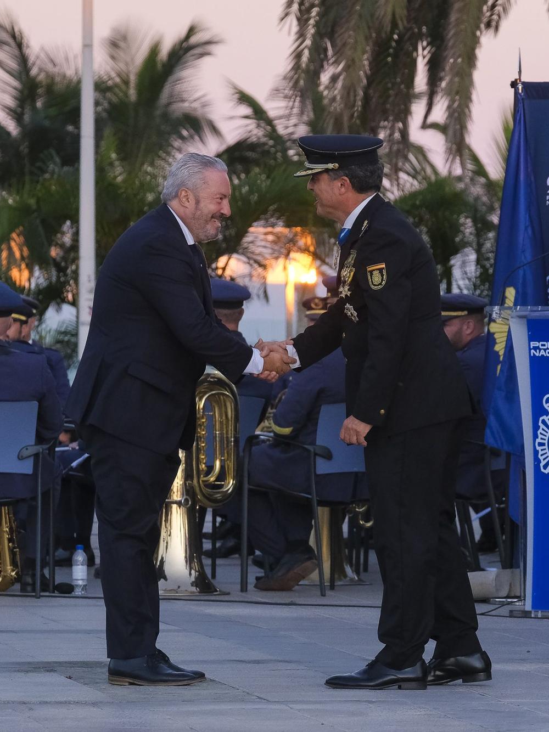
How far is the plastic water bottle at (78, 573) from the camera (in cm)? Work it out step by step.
Opposite edges: (80, 544), (80, 596)
Real size ≈ 29.5 cm
Size in the image = 596 - 544 = 52 px
Focal length ≈ 3120 px
Depth = focal length * real size / size in the image = 3120 * 29.5 / 52 = 1770.0 cm
